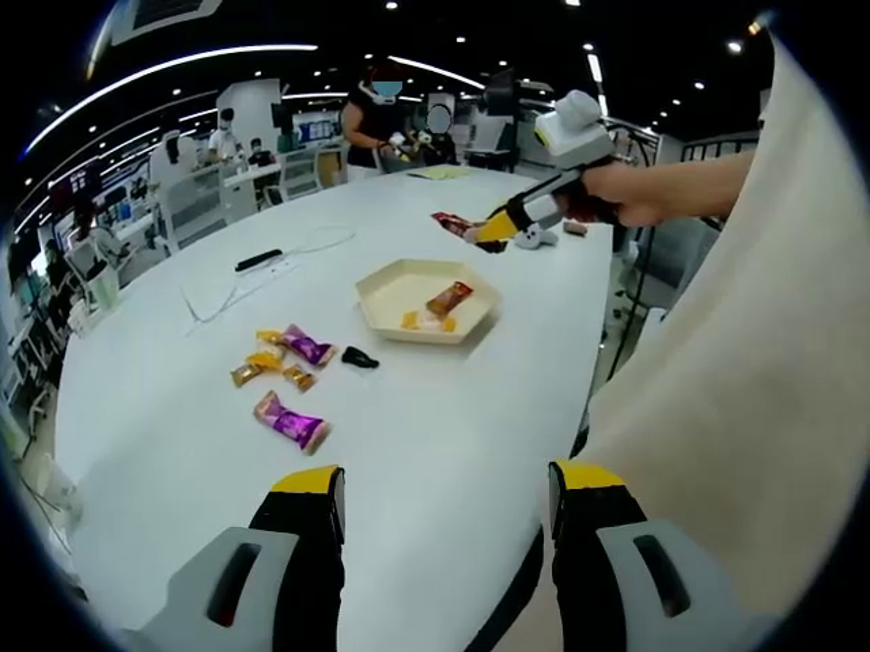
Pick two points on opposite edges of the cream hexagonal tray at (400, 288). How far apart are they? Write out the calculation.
True size ≈ 20.8 cm
Edge pixels: (361, 297), (495, 306)
Apparent size = √((495 − 361)² + (306 − 297)²) = 134 px
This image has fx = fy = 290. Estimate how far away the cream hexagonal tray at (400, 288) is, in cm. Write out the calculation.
Depth = focal length × true size / apparent size = 290 × 20.8 / 134 = 45.0 cm
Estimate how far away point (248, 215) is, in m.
2.17
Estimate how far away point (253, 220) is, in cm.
80.7
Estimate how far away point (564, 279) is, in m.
0.56
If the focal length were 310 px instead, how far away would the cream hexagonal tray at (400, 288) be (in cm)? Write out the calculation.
Depth = focal length × true size / apparent size = 310 × 20.8 / 134 = 48.1 cm
